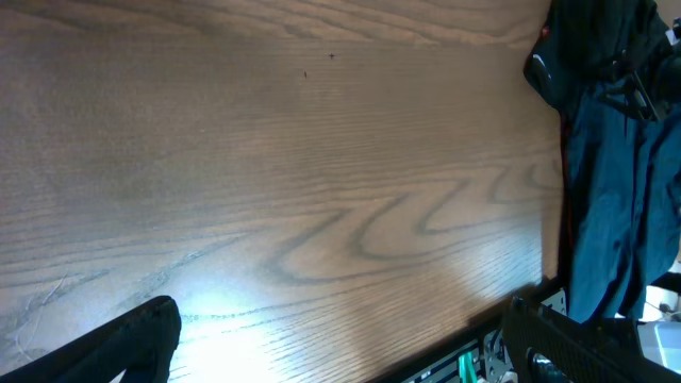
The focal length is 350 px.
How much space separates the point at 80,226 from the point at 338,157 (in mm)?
232

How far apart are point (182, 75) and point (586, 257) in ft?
2.13

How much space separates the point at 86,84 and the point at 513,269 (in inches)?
22.36

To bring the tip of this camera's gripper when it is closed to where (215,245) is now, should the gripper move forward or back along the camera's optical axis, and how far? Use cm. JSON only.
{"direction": "forward", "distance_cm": 21.3}

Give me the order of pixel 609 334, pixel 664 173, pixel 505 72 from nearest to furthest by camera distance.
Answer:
pixel 609 334 → pixel 505 72 → pixel 664 173

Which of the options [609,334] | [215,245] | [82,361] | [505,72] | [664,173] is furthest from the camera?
[664,173]

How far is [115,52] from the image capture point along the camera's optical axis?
26.7 centimetres

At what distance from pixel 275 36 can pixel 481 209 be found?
1.153ft

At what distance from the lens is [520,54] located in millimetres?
529

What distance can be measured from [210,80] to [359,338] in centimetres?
30.8

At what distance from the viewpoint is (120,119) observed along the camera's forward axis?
270 millimetres

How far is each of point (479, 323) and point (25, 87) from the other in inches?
21.84

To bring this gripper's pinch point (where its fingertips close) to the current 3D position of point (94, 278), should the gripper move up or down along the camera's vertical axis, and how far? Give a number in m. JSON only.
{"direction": "down", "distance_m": 0.033}

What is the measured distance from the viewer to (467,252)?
0.48 metres

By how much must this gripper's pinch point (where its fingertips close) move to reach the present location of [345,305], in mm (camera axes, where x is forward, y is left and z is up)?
(283, -3, -91)

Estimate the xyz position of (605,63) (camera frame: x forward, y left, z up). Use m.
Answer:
(0.479, -0.369, 0.180)

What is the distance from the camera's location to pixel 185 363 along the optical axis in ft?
0.98

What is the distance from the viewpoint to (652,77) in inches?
17.54

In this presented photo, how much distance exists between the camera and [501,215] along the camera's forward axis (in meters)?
0.51

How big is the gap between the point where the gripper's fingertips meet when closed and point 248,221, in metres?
0.24

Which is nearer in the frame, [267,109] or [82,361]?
[82,361]

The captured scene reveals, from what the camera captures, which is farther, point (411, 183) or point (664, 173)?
point (664, 173)

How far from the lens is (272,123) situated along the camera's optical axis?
33.3 cm

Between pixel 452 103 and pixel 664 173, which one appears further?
pixel 664 173

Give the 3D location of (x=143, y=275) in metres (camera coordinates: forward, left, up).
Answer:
(0.280, 0.163, -0.068)

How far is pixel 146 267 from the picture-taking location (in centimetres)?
28.1

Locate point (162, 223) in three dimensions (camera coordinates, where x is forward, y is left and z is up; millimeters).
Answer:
(286, 150, -27)
